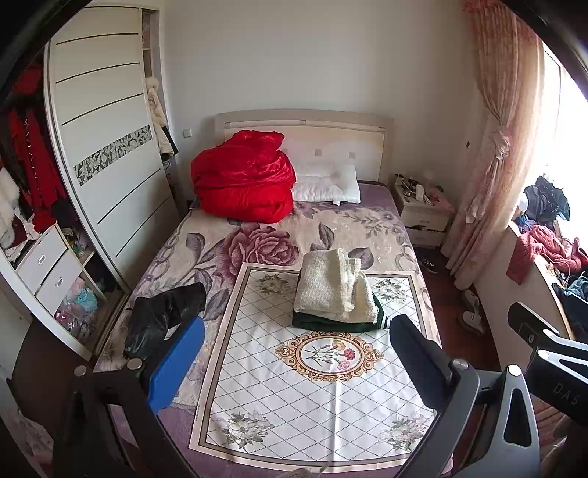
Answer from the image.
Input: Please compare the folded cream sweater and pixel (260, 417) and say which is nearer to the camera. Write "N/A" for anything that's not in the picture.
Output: pixel (260, 417)
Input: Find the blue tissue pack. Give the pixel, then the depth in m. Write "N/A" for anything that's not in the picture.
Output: N/A
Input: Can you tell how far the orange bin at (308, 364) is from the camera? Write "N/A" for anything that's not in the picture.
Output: N/A
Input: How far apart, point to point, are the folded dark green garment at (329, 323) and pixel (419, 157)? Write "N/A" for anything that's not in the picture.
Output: about 1.611 m
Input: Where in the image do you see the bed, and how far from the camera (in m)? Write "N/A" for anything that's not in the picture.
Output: (206, 239), 1.203 m
